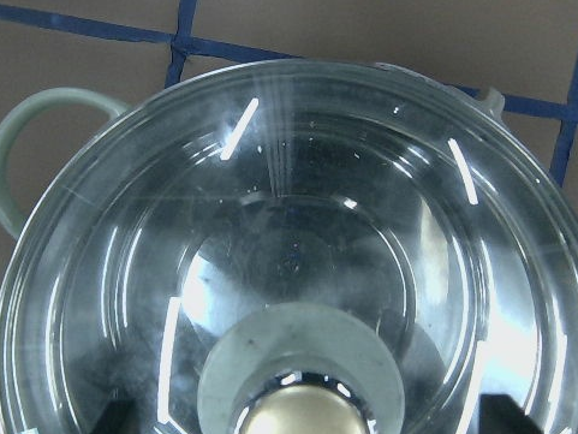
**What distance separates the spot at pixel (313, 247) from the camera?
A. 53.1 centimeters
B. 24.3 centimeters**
B. 24.3 centimeters

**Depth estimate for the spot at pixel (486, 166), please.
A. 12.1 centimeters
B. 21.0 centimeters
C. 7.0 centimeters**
B. 21.0 centimeters

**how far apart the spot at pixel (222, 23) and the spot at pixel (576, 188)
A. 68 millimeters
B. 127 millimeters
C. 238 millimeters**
C. 238 millimeters

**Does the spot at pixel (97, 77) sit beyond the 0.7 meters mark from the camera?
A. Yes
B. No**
B. No

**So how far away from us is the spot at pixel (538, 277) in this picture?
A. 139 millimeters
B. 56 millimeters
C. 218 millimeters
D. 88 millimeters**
C. 218 millimeters

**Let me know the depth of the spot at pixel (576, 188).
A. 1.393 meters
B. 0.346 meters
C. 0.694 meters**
B. 0.346 meters

